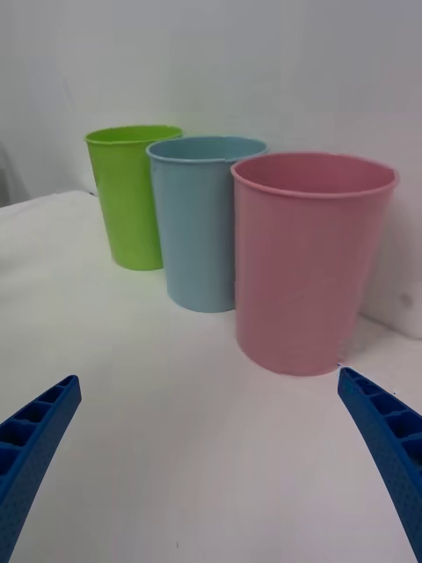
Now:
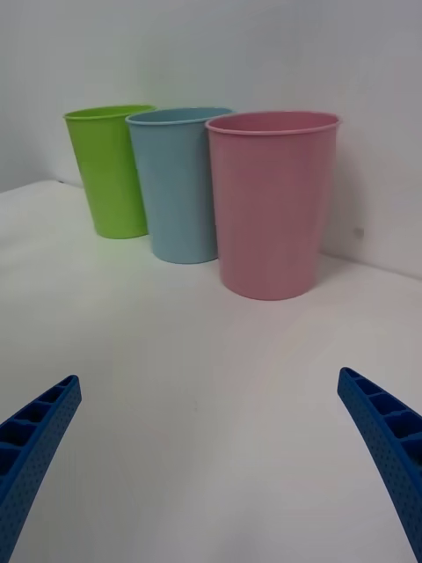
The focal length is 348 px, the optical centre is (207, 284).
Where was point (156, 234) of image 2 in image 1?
[171, 275]
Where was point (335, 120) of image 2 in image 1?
[391, 176]
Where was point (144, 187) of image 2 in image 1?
[161, 225]
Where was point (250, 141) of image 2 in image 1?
[280, 201]
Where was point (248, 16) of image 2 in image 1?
[296, 39]
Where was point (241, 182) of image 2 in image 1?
[266, 244]
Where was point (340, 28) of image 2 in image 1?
[409, 61]
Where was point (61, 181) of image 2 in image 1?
[89, 192]
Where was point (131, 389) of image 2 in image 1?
[110, 483]
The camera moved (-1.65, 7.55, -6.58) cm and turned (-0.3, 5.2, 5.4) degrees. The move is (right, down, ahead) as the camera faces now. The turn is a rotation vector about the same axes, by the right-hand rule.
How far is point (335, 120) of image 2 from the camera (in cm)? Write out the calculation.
Match in image 1: (391, 176)
Lens distortion: small
Without the rotation = (391, 176) rotated by (0.3, -5.2, -5.4) degrees = (342, 164)
Parallax in y = 164 - 120 = 44 px
Pixels from centre = 164 - 284 = -120 px
Depth = (focal length × move down - pixels from centre × move ahead) / parallax = (348 × 7.55 - (-120) × (-6.58)) / 44 = (2627.4 - 789.6) / 44 = 1837.8 / 44 = 41.8 cm
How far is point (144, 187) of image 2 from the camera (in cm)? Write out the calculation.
Match in image 1: (161, 225)
Lens distortion: small
Without the rotation = (161, 225) rotated by (0.3, -5.2, -5.4) degrees = (123, 228)
Parallax in y = 228 - 187 = 41 px
Pixels from centre = 228 - 284 = -56 px
Depth = (focal length × move down - pixels from centre × move ahead) / parallax = (348 × 7.55 - (-56) × (-6.58)) / 41 = (2627.4 - 368.48) / 41 = 2258.92 / 41 = 55.1 cm
